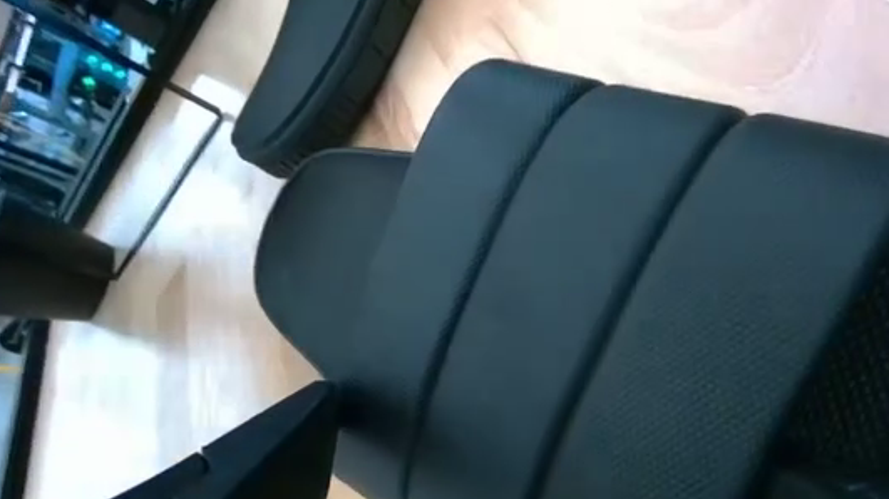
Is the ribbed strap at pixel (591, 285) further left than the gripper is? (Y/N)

N

